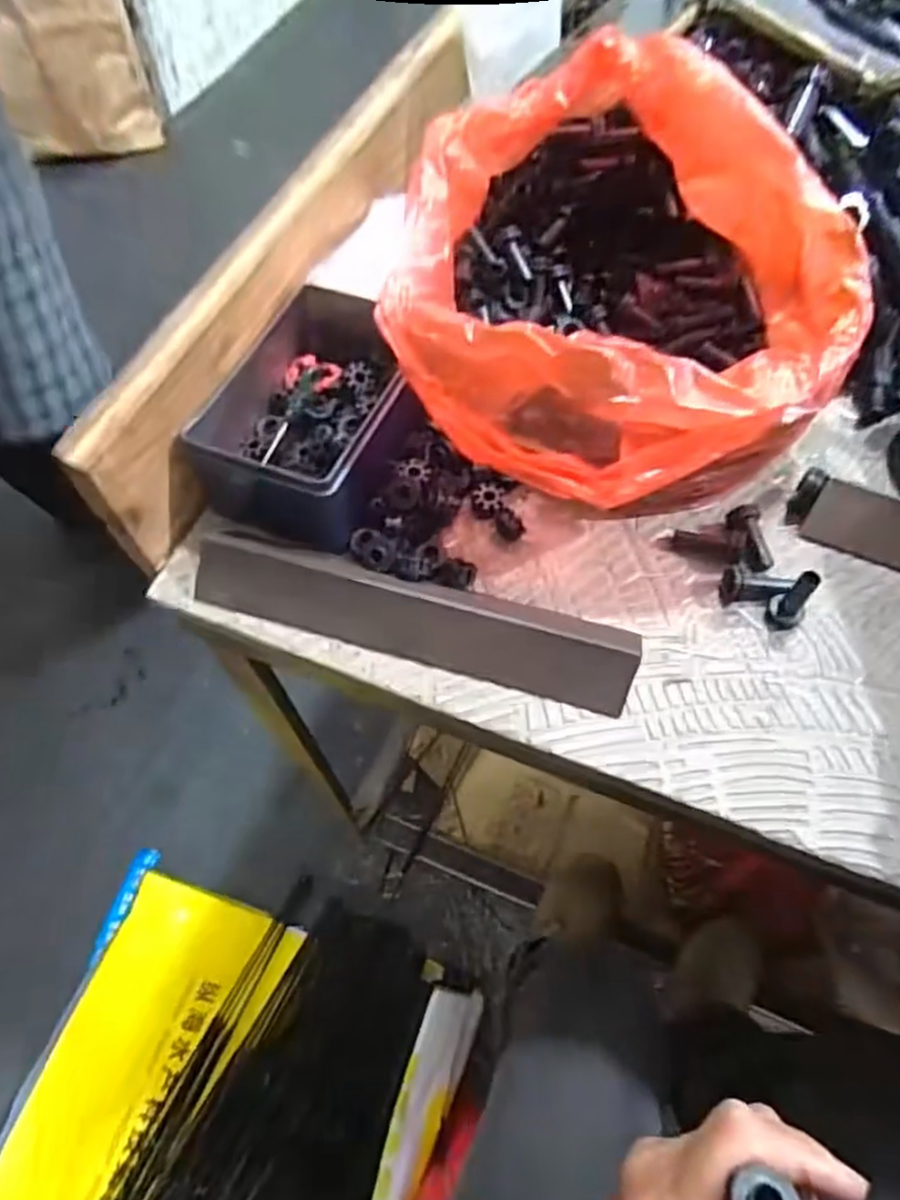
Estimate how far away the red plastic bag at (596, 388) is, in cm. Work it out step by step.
Endpoints: (467, 105), (760, 472)
True size ≈ 27.4 cm
Size in pixels = sqrt((760 - 467)^2 + (472 - 105)^2) = 470 px
Focal length ≈ 700 px
Distance = focal length * true size / size in pixels = 700 * 27.4 / 470 = 40.8 cm
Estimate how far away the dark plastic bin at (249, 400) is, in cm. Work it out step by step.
Endpoints: (372, 303), (238, 523)
True size ≈ 15.9 cm
Size in pixels = sqrt((372 - 238)^2 + (523 - 303)^2) = 258 px
Distance = focal length * true size / size in pixels = 700 * 15.9 / 258 = 43.1 cm
